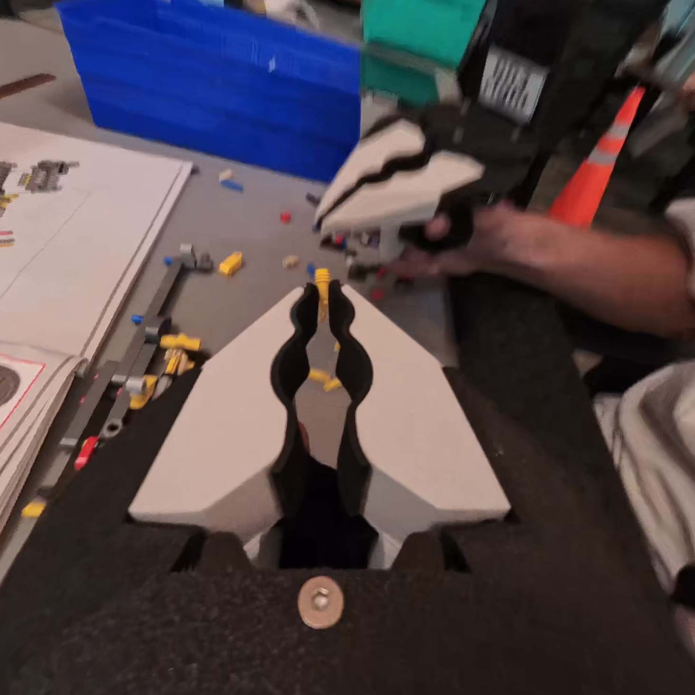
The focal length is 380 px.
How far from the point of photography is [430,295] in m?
0.352

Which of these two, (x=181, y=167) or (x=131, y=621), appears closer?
(x=131, y=621)

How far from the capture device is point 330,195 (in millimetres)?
193

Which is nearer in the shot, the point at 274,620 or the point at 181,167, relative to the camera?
the point at 274,620

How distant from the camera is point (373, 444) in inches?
3.04

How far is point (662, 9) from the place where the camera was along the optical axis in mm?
842

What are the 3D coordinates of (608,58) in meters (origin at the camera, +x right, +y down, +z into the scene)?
(0.610, -0.684, 0.917)

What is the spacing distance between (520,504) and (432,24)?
1.331 meters

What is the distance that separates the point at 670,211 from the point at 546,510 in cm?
42.8

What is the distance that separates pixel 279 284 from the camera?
0.307 meters

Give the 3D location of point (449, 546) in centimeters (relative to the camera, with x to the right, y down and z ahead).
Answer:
(1.6, 3.1, 6.3)

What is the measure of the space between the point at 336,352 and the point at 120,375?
0.138m

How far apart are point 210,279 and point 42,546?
25.3cm

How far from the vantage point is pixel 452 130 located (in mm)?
231

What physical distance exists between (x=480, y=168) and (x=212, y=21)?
476 mm

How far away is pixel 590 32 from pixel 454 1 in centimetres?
34.4

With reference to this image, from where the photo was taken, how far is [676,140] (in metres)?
4.184

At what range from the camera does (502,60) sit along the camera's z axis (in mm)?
226

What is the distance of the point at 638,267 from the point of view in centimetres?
34.6

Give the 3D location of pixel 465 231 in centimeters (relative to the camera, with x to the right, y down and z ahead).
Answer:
(7.1, -7.2, 23.7)
